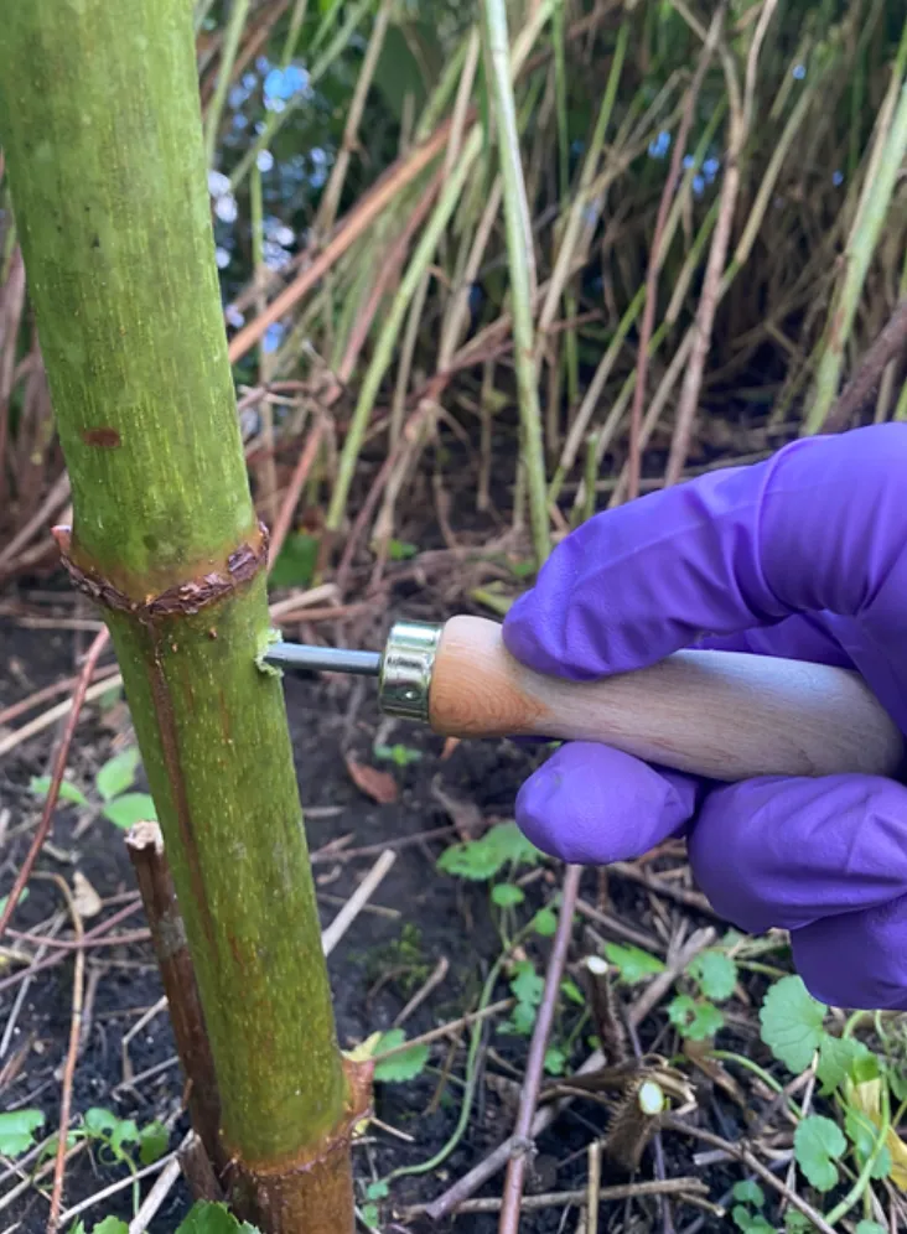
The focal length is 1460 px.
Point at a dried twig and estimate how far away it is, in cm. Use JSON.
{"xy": [661, 258], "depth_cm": 69.8}
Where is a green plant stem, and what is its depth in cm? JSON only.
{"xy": [395, 325], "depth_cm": 77.6}
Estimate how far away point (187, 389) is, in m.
0.389
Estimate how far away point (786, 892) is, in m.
0.459
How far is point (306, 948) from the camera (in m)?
0.459
